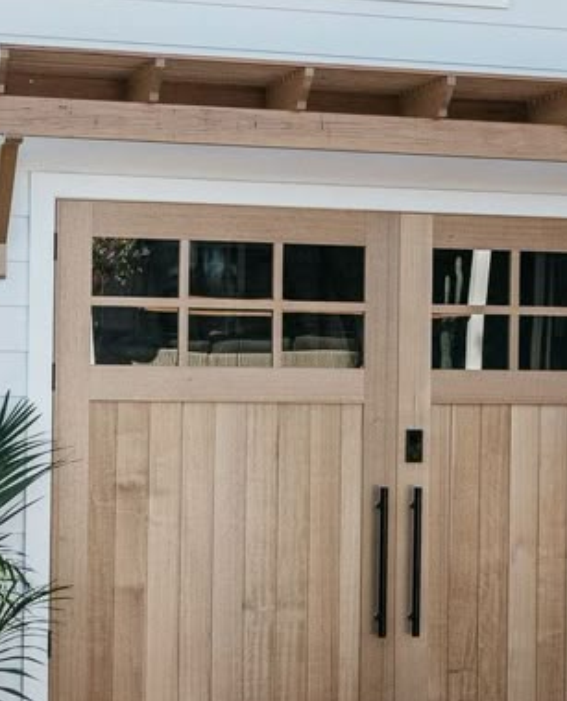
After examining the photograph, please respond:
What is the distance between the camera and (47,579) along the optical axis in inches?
282

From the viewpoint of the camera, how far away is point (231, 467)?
739cm

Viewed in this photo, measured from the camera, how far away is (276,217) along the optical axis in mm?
7385

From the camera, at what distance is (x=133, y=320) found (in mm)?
7282

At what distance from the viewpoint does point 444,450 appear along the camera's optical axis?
7607mm

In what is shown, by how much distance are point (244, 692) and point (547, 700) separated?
1281 millimetres

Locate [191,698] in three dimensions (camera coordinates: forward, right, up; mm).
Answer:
(7353, -349, -1322)

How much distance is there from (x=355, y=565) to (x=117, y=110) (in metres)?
2.11

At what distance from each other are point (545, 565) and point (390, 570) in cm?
68

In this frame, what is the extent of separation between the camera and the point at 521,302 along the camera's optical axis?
772cm

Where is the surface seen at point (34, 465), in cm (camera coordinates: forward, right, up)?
(712, -92, -42)

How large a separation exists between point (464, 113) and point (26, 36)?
181cm

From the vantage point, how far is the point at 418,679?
299 inches

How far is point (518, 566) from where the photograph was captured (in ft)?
25.3

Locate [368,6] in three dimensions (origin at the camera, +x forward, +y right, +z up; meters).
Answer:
(7.46, 0.34, 1.38)

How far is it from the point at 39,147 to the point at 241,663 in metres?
2.13

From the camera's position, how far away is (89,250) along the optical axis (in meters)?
7.21

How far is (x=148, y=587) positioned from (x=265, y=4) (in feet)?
7.54
